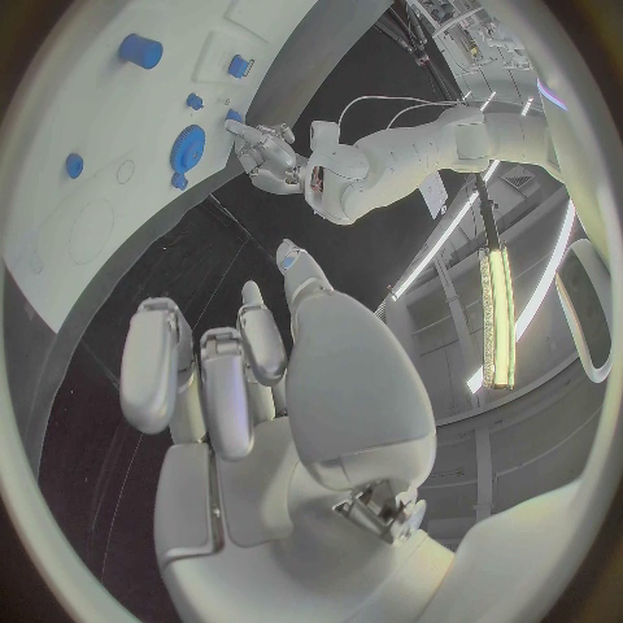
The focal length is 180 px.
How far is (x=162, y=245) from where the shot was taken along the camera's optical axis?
22.81 inches

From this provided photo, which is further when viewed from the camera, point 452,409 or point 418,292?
point 418,292

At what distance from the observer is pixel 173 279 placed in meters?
0.629

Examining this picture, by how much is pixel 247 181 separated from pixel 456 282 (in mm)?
3251

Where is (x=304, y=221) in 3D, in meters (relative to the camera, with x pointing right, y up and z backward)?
(-0.009, 0.419, -0.966)

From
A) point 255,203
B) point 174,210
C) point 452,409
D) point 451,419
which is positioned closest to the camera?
point 174,210

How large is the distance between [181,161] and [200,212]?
2.304 ft

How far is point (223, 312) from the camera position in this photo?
0.801m

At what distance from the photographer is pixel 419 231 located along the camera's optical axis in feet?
3.441

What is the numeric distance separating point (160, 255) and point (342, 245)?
971mm

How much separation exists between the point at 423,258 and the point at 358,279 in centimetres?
175.4

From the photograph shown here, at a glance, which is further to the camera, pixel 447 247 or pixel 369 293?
pixel 447 247

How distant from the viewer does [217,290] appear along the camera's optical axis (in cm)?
78.5

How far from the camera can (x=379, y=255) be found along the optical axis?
1.095m

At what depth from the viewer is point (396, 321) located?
100.58 inches

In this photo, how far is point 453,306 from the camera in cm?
190.9

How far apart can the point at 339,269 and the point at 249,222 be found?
59.4 centimetres

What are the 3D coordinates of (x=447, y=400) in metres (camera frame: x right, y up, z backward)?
(2.156, -1.087, -2.042)

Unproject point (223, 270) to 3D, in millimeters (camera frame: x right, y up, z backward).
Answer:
(-412, 165, -819)

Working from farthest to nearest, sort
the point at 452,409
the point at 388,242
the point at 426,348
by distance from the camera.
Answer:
the point at 426,348 > the point at 452,409 > the point at 388,242

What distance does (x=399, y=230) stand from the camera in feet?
3.414

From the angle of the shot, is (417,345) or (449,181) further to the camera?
(417,345)

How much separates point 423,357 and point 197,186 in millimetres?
3284
